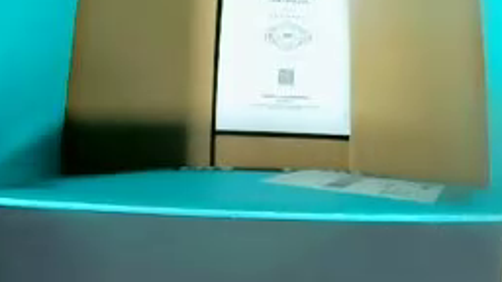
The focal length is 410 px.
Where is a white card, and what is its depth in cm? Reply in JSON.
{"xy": [283, 75], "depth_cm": 34.6}
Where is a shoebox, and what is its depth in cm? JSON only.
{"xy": [236, 28], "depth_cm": 34.5}
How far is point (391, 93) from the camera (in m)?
0.35
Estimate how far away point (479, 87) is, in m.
0.34
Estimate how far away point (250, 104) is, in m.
0.35
